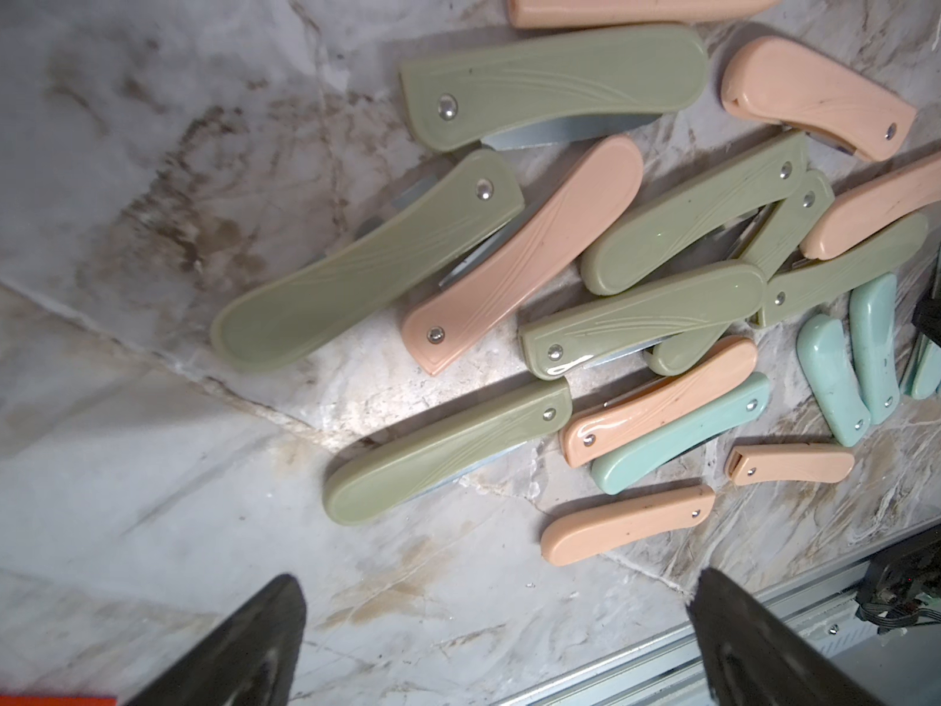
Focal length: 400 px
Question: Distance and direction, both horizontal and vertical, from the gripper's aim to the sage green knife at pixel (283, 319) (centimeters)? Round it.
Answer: 6 centimeters left, 5 centimeters up.

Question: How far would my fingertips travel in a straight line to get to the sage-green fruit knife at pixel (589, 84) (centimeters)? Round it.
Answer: 13 centimeters.

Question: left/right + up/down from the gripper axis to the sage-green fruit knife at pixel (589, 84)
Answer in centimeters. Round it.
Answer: 3 centimeters right, 11 centimeters up.

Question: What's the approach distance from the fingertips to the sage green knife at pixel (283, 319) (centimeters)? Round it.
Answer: 4 centimeters.

